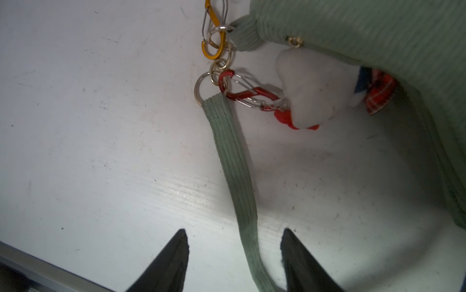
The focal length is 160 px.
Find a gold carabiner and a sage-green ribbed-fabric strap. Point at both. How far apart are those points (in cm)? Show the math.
Gold carabiner: at (209, 10), depth ≈ 13.2 cm
Sage-green ribbed-fabric strap: at (216, 107), depth ≈ 13.6 cm
Difference across the image ≈ 7.3 cm
Depth difference = 13.6 − 13.2 = 0.4 cm
Total distance = √(difference across the image² + depth difference²) = √(7.3² + 0.4²) = 7.3 cm
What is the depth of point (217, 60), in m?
0.137
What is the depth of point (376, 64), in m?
0.090
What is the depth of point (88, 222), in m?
0.153
